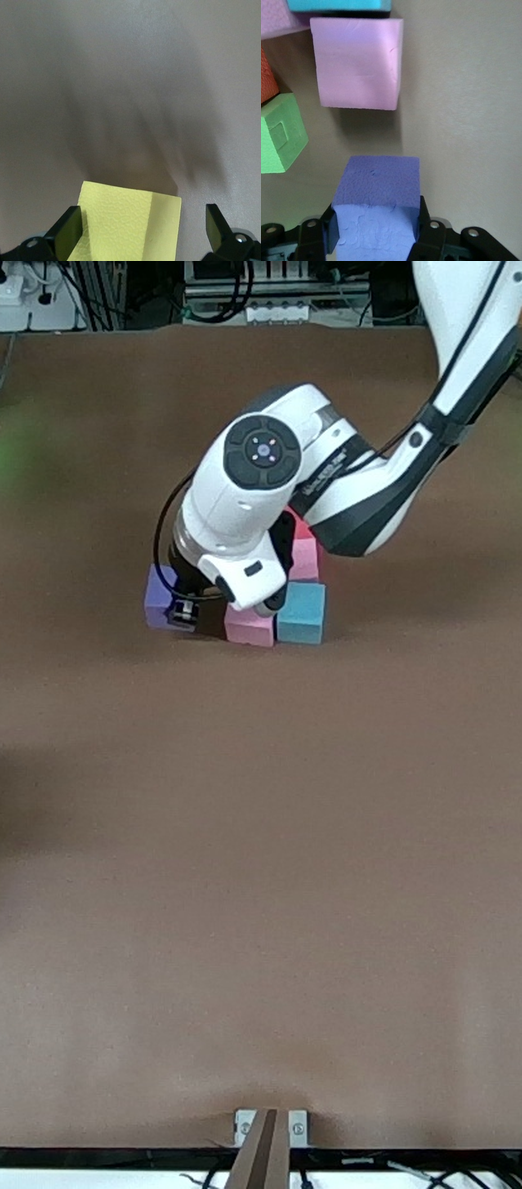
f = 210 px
How far off are the gripper fingertips from the yellow block at (128, 226)? Tell me briefly.
Around 2.4 cm to the yellow block at (128, 226).

